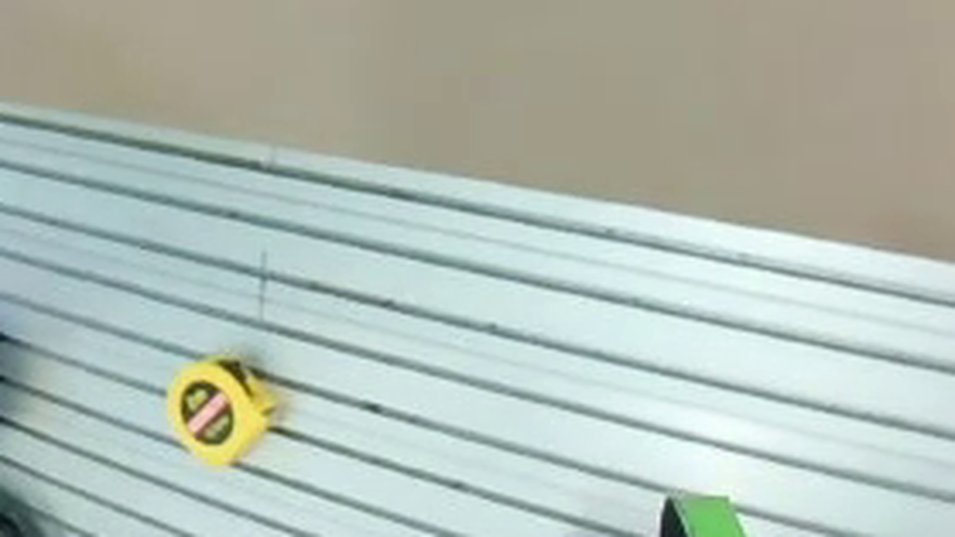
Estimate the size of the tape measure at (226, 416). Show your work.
Physical size ≈ 5.9 cm
Opposite edges: (182, 371), (254, 444)
Size in pixels = √((254 − 182)² + (444 − 371)²) = 103 px
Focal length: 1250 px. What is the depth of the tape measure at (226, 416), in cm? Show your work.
Depth = focal length × physical size ÷ size in pixels = 1250 × 5.9 ÷ 103 = 71.6 cm
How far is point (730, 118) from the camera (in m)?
0.410
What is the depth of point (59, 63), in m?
0.570
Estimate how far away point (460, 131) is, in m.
0.467
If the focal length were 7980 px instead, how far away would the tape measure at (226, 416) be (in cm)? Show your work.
Depth = focal length × physical size ÷ size in pixels = 7980 × 5.9 ÷ 103 = 457.1 cm
